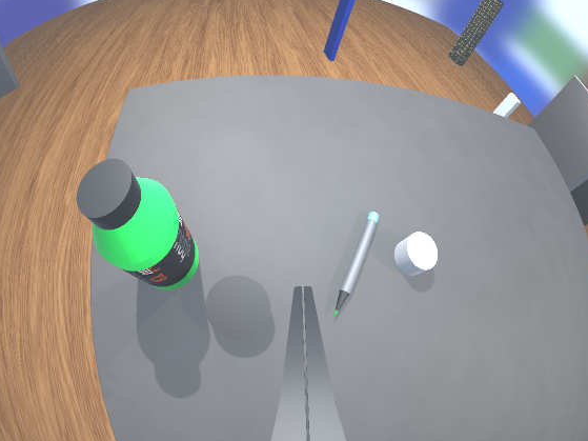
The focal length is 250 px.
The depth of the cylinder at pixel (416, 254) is 0.195 m.
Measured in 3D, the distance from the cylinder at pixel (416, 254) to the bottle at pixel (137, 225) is 0.204 m.
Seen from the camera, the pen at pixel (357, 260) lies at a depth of 0.199 m.
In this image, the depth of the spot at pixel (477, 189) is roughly 0.286 m.
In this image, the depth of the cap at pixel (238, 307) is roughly 0.160 m.
